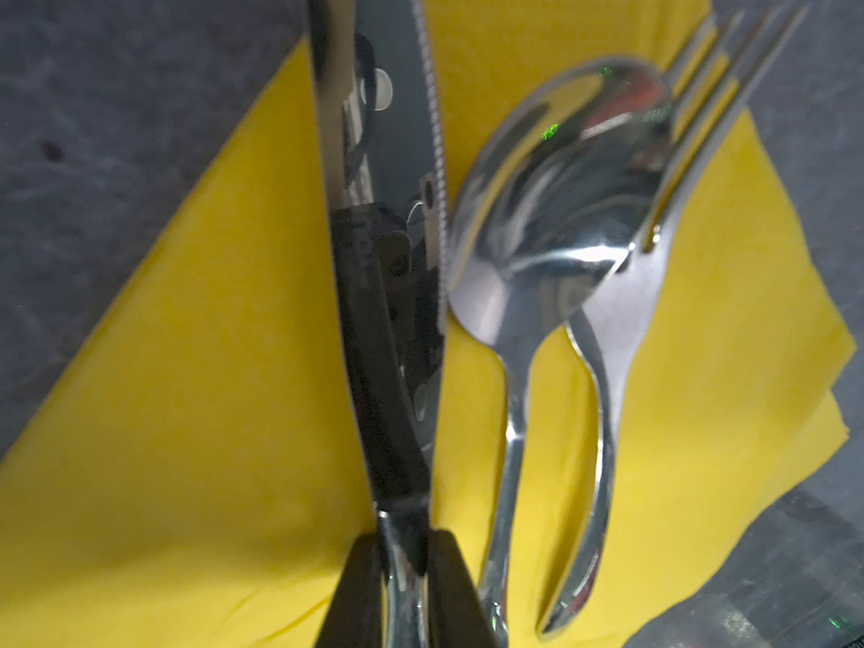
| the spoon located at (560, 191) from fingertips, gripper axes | 0.027 meters to the right, 0.073 meters up and 0.006 meters forward |
